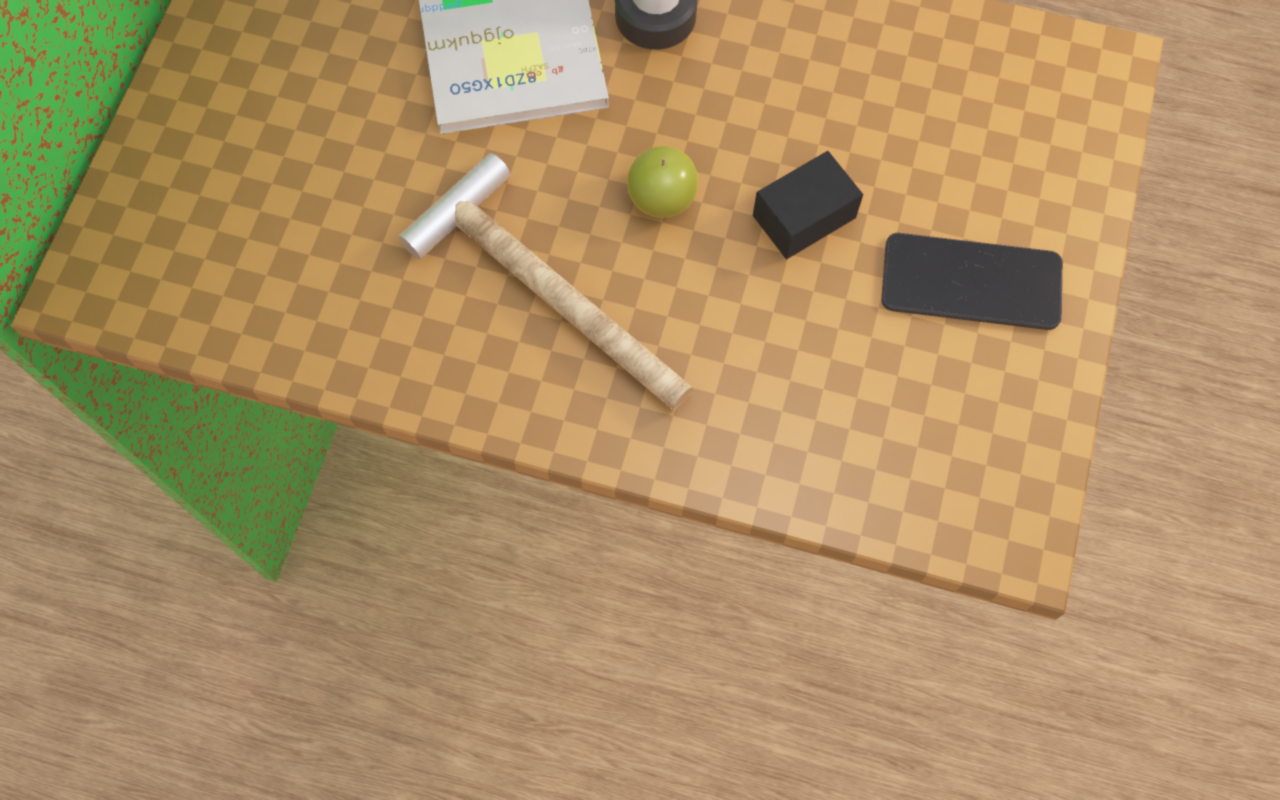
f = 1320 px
The phone at pixel <972, 281>: how long? Round it.
15 centimeters.

Ignore everything else; how wide is the box at pixel <807, 204>? Round it.
8 centimeters.

